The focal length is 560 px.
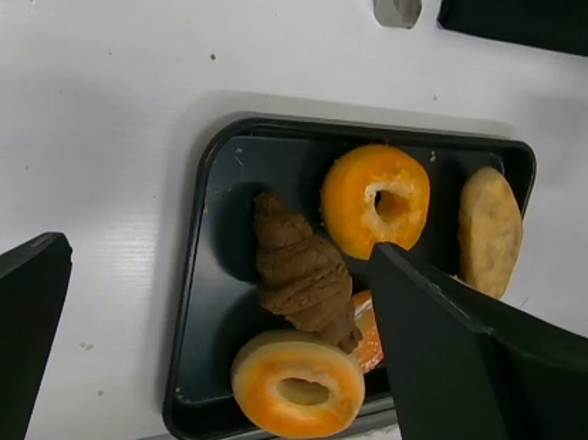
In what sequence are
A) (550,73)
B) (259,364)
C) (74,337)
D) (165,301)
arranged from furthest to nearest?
(550,73) > (259,364) > (165,301) > (74,337)

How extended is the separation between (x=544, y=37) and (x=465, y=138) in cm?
11.6

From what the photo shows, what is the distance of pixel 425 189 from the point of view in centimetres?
43.1

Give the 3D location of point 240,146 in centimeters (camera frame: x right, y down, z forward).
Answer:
(-3.6, -4.8, 36.5)

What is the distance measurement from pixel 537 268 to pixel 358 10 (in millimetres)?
388

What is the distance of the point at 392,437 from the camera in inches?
22.75

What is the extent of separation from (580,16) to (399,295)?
0.47 meters

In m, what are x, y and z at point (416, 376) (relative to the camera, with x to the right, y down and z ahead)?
(0.025, 0.033, 0.121)

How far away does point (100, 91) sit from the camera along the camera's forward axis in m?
0.30

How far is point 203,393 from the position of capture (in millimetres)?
424

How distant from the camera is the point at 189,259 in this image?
358 millimetres

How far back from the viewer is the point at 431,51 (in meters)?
0.43

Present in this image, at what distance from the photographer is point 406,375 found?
5.01 inches

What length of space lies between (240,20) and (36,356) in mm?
263

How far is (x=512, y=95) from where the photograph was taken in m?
0.51

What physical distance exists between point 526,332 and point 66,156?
0.27 meters

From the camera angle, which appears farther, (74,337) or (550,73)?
(550,73)

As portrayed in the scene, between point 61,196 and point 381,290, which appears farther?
point 61,196

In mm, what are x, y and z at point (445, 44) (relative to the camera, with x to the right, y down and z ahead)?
(117, -137, 439)

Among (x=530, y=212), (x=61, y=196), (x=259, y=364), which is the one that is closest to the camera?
(x=61, y=196)

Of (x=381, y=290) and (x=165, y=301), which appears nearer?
(x=381, y=290)

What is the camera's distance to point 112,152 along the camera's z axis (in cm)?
31.7

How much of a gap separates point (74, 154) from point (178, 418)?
0.21 m
